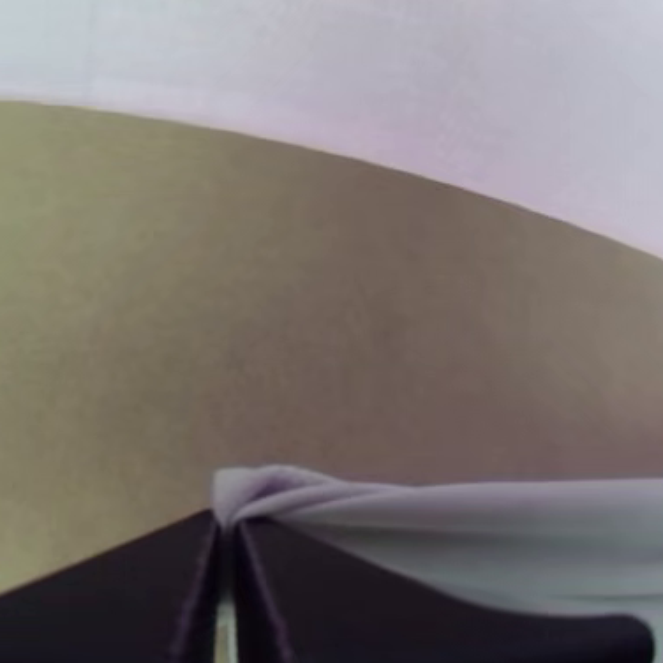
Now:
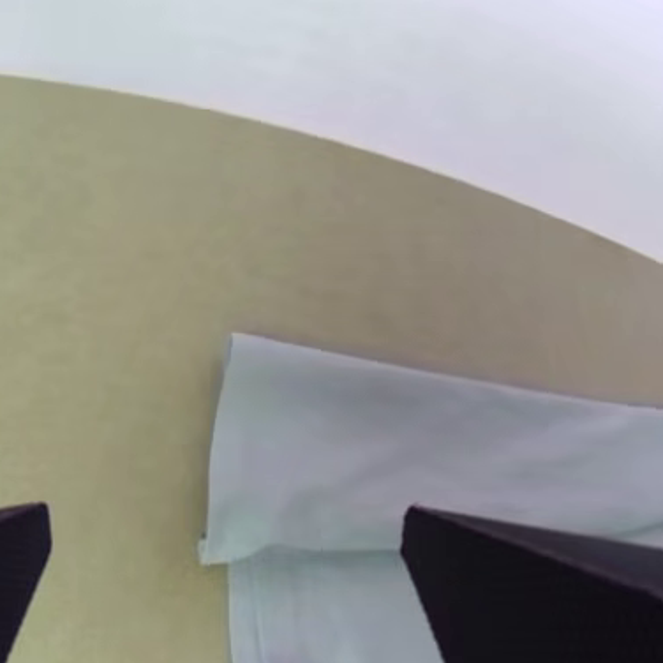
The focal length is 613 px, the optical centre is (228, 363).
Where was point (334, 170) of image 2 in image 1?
[451, 249]
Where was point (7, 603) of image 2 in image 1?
on the gripper
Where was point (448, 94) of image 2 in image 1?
[647, 100]
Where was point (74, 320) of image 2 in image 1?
out of view
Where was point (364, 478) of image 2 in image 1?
out of view
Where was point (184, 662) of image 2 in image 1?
out of view
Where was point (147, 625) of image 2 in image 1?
out of view
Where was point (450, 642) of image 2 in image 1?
on the gripper
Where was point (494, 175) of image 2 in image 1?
out of view
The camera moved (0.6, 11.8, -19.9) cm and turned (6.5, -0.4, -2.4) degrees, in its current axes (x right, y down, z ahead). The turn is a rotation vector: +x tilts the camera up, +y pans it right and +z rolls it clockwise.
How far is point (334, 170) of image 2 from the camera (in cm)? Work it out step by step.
In image 1: (451, 249)
Lens distortion: too large to triangulate
Estimated depth ≈ 39.4 cm
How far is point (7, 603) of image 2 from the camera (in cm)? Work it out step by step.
In image 1: it moves with the camera, so can't triangulate
Estimated depth ≈ 8.6 cm
